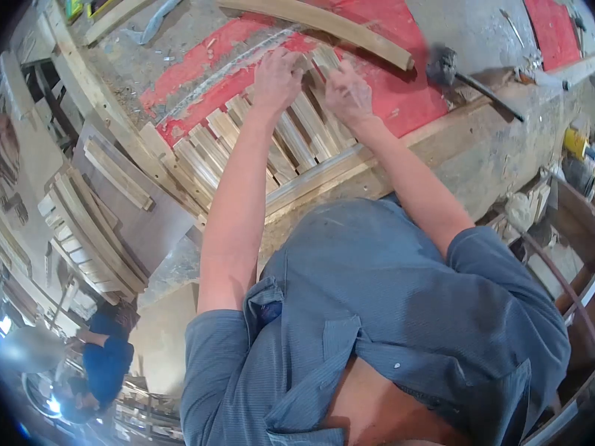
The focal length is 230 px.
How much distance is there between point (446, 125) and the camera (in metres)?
0.421

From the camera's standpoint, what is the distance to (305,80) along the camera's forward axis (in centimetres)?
39.0

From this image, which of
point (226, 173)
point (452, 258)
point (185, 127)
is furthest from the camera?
point (185, 127)

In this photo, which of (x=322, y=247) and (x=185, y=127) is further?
(x=185, y=127)

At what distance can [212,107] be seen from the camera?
0.411m

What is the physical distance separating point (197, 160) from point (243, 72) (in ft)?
0.711

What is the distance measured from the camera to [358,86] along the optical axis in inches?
13.06

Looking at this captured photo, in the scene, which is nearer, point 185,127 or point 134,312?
point 185,127

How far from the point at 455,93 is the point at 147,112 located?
74.9 centimetres

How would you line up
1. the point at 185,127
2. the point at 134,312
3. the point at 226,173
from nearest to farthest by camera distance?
the point at 226,173, the point at 185,127, the point at 134,312

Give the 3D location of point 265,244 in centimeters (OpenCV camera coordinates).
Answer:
(-8.1, 5.6, 58.2)

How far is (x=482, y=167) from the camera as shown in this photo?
1.324 meters

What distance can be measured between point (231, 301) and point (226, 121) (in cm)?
35.3

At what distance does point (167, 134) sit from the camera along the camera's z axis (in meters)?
0.430

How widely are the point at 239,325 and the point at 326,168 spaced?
384mm

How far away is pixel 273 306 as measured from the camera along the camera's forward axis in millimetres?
259

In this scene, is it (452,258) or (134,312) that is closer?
(452,258)

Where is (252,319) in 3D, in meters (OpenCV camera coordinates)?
(-0.056, 0.117, 0.257)

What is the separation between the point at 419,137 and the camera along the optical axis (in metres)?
0.448

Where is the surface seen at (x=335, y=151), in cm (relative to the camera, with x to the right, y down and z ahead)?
(8.3, -15.8, 48.8)

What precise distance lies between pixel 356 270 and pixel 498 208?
2.548 meters

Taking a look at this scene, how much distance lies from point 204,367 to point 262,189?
0.256 meters

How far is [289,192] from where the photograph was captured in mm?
527
